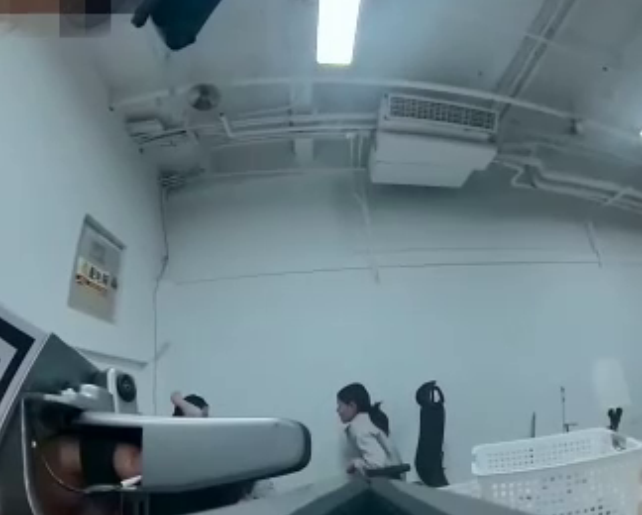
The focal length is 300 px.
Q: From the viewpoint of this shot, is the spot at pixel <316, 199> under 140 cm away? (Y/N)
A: N
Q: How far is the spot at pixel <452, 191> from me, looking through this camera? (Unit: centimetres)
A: 268
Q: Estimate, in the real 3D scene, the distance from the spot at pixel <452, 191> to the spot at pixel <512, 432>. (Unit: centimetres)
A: 221
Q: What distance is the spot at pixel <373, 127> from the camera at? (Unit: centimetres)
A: 224
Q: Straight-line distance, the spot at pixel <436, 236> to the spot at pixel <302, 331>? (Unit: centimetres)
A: 139
